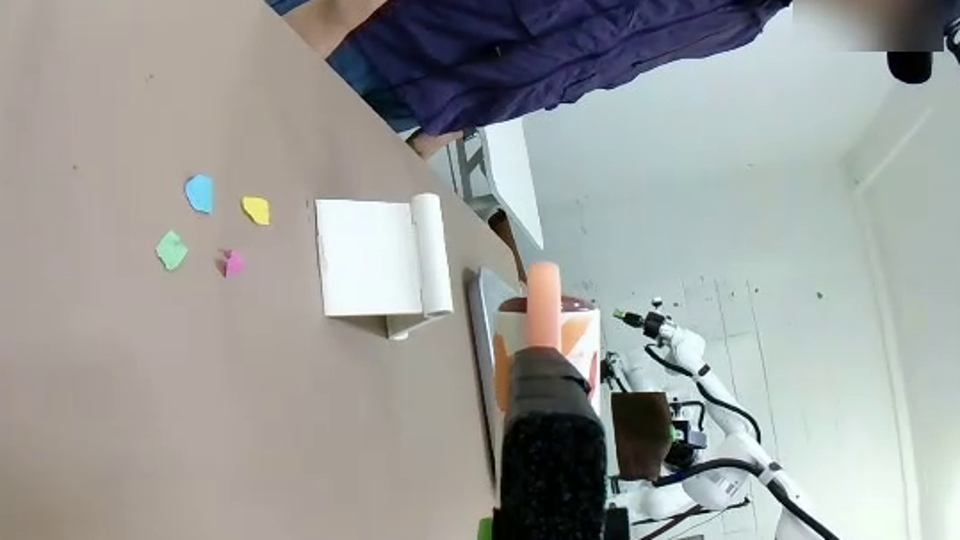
How wide does the white stand at (383, 262) measure?
Options: 0.023 m | 0.039 m | 0.065 m | 0.108 m
Answer: 0.108 m
